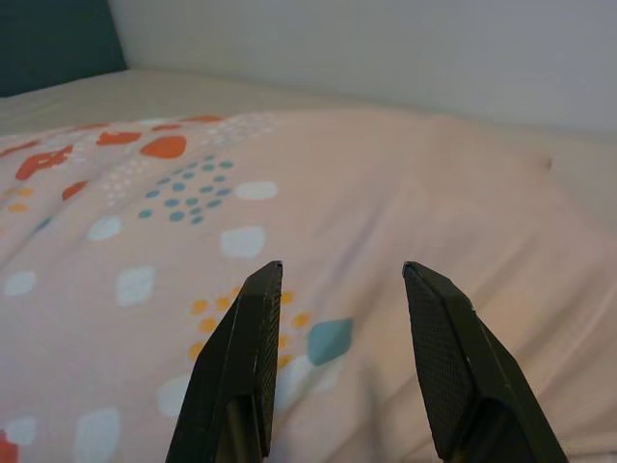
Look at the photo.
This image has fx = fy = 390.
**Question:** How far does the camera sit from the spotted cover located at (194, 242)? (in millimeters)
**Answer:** Around 189 millimeters.

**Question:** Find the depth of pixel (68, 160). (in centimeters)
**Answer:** Around 24.7 centimeters.

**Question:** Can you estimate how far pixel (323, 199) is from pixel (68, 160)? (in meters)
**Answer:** Around 0.167 meters.

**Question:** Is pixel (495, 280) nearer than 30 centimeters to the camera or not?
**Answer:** Yes.

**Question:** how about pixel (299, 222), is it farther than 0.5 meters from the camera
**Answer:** No.

